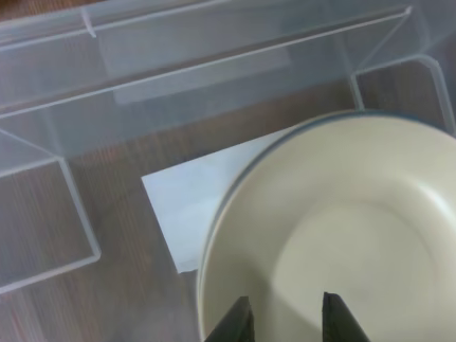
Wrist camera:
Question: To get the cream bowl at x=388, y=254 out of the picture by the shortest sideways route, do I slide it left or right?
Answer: Right

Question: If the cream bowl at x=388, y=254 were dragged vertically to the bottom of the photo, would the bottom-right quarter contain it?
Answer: Yes

